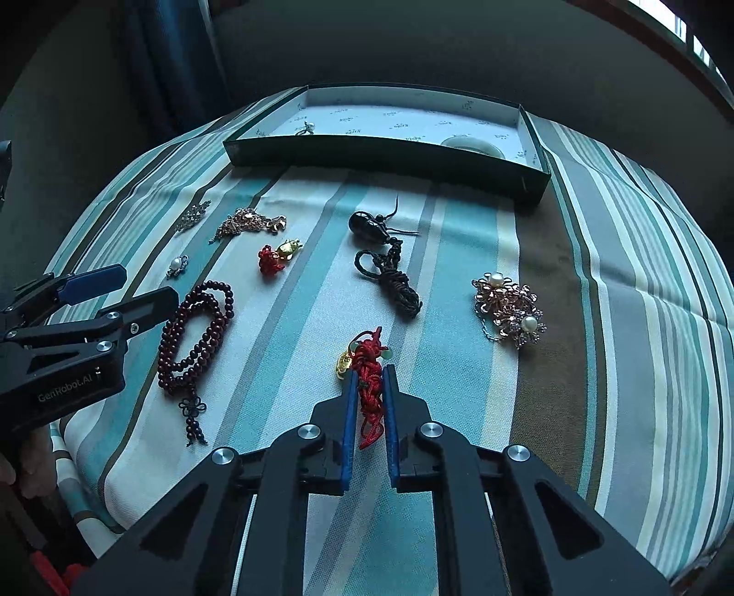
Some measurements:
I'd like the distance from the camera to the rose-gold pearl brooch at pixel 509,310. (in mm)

About 148 millimeters from the camera.

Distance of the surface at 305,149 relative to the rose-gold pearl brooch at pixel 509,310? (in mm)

224 millimeters

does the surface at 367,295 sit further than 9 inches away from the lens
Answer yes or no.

no

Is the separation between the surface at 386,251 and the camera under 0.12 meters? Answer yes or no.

no

